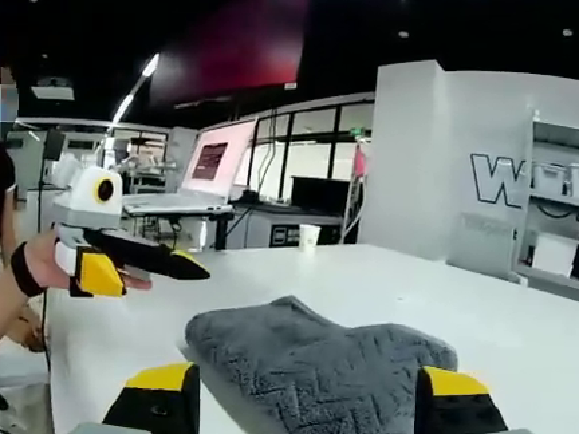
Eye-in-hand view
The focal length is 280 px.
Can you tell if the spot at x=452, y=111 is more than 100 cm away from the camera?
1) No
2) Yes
2) Yes
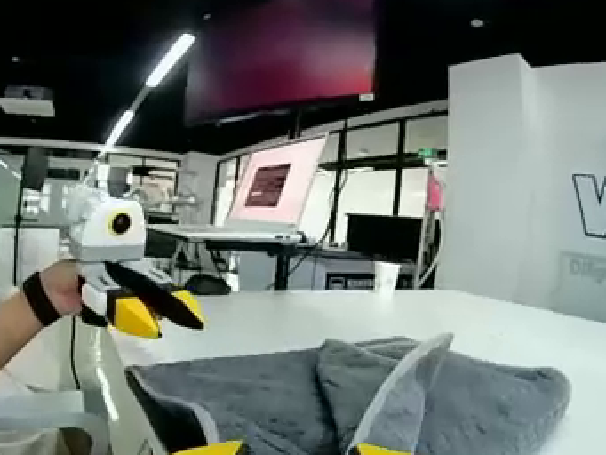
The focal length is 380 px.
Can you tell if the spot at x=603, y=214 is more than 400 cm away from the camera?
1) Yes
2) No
2) No
